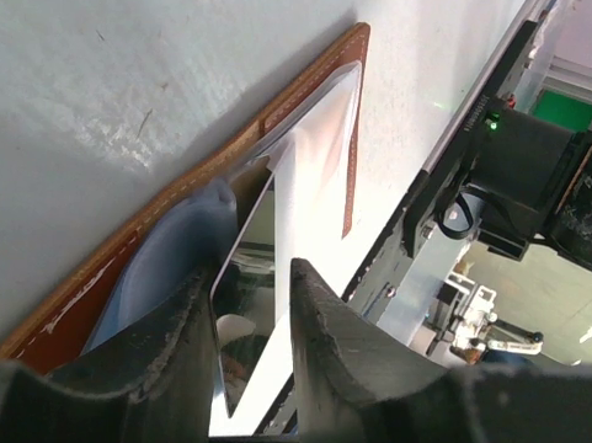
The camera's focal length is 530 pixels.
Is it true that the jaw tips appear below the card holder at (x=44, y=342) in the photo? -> no
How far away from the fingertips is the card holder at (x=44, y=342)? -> approx. 0.06 metres
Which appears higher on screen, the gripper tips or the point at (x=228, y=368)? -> the gripper tips
